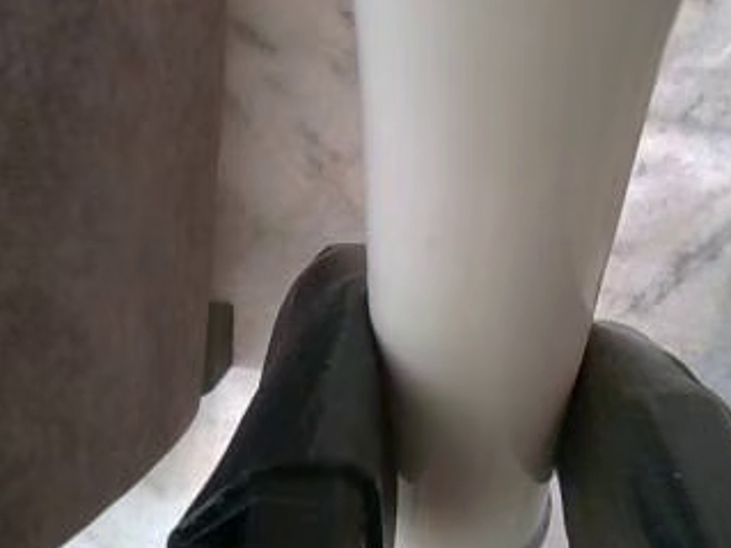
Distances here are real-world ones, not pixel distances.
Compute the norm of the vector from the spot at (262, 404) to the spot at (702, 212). That's roughly 0.558 meters.
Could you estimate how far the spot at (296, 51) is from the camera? That's 0.672 meters.
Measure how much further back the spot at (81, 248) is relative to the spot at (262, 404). Roughly 0.336 meters farther from the camera.
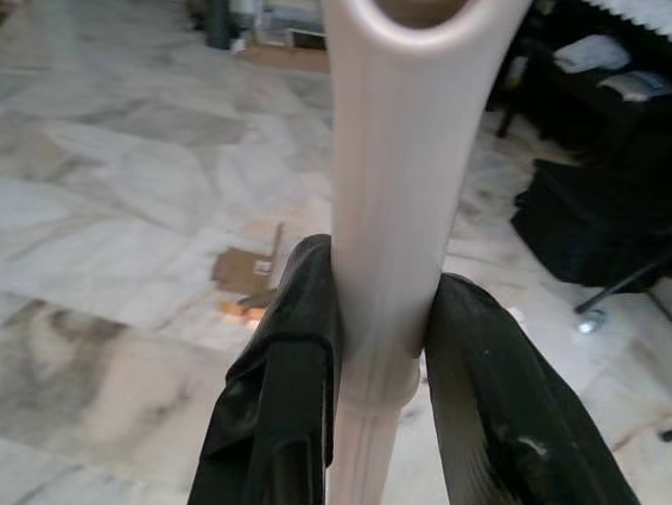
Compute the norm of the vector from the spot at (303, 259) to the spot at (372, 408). That's roughly 0.044 meters.
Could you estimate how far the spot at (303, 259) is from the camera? That's 0.088 meters.
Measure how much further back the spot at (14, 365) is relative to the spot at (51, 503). Roughly 0.155 meters farther from the camera.
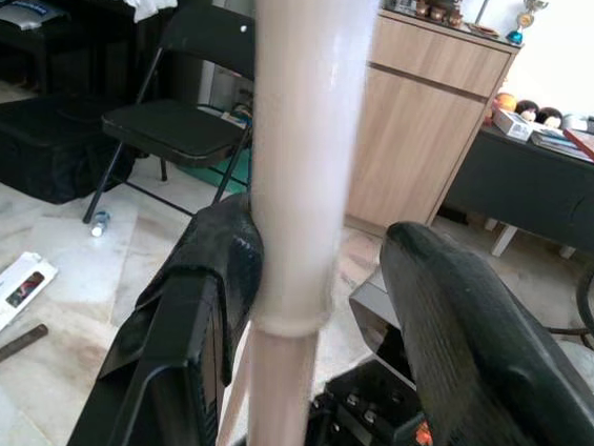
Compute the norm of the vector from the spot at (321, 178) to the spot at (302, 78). That's roughly 0.021 meters.
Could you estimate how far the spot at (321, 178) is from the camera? That's 0.086 meters.
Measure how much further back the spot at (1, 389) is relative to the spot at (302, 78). Roughly 0.830 meters farther from the camera.
